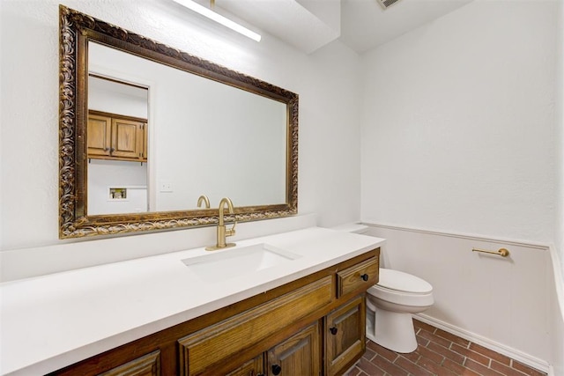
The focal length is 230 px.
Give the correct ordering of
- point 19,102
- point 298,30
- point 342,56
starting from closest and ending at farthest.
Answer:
point 19,102 < point 298,30 < point 342,56

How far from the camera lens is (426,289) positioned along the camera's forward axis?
158 centimetres

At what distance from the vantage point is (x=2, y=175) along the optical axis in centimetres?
82

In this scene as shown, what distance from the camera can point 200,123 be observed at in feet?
4.31

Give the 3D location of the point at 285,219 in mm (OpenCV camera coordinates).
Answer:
(29, 230, 1669)

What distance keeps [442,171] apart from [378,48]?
1.37 m

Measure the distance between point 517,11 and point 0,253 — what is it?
303 cm

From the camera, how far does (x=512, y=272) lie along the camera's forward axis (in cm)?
158

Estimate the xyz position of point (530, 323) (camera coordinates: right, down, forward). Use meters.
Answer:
(1.63, 0.89, 1.51)

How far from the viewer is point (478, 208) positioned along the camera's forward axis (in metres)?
1.73

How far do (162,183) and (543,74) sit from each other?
2407mm

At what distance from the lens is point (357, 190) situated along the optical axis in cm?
242

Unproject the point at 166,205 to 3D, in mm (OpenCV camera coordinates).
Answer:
(-589, 90, 1178)

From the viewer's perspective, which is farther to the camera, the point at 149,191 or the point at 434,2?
the point at 434,2

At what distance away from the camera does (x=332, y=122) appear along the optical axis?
6.93 feet

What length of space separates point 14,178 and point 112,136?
349 millimetres

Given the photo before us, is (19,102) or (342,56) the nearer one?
(19,102)

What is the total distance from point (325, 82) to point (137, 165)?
65.0 inches

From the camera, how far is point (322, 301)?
3.49ft

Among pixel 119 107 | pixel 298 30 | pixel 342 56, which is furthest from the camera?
pixel 342 56

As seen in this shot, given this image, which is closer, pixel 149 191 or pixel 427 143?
pixel 149 191

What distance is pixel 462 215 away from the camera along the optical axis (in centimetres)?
180

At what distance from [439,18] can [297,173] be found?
1.75 metres
